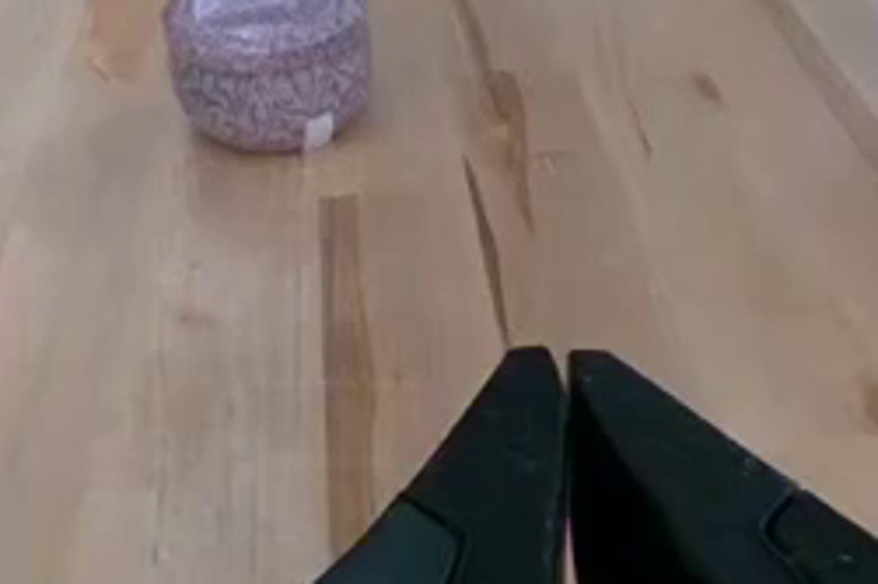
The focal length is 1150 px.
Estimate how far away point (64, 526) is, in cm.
23.9
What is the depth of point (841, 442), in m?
0.253
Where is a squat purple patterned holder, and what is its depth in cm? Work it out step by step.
Location: (274, 19)
Endpoints: (169, 55), (369, 55)
Size in pixels = 369 - 169 = 200 px
Real size ~ 5.8 cm
Distance from the camera = focal length * real size / size in pixels = 1150 * 5.8 / 200 = 33.4 cm
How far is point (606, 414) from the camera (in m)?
0.090
